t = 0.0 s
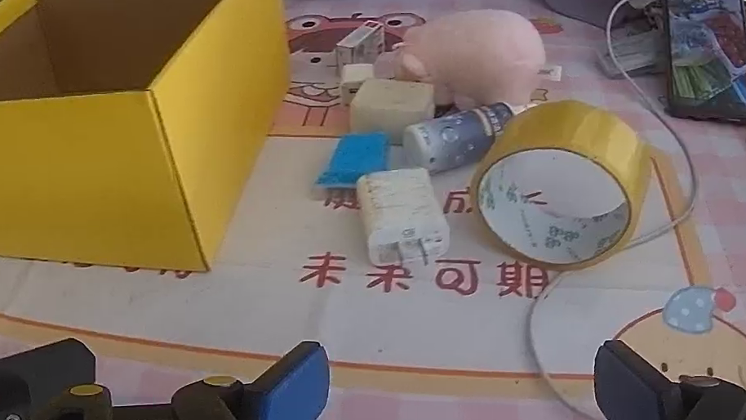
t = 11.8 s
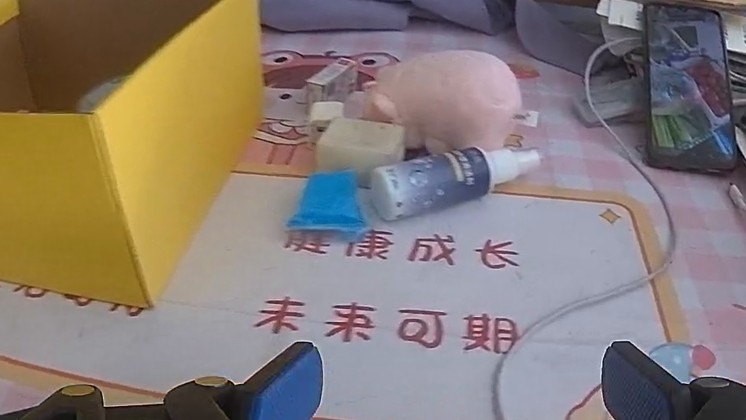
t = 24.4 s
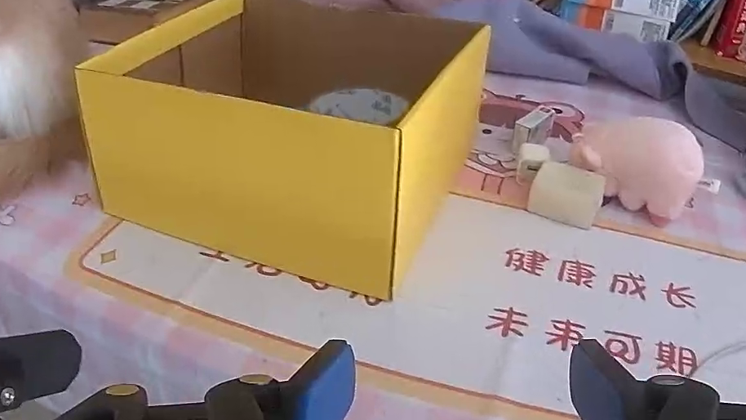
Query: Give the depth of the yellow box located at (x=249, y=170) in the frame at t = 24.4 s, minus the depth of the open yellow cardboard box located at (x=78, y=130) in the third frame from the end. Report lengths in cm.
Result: 8.5
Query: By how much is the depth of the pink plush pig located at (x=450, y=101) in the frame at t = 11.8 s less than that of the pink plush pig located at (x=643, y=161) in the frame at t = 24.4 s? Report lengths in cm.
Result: 6.1
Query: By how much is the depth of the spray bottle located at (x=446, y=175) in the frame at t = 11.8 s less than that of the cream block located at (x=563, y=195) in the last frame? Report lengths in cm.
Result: 8.6
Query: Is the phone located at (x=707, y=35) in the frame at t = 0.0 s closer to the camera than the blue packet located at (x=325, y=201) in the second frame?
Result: No
